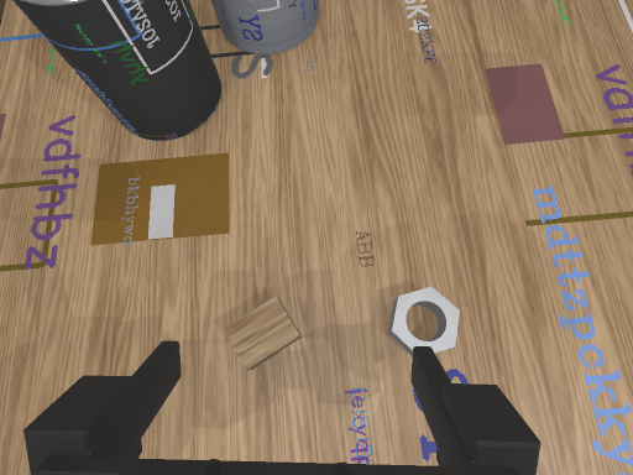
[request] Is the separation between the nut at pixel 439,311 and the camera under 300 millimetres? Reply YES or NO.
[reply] YES
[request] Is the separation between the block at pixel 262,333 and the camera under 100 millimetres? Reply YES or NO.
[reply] NO
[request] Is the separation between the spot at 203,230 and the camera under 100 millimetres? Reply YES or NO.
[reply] NO
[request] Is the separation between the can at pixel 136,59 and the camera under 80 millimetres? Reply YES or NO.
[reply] NO
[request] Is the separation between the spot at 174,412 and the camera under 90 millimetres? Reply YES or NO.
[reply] NO
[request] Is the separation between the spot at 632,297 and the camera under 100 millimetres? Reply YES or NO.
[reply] NO
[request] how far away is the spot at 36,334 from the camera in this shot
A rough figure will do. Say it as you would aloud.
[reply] two hundred twenty millimetres
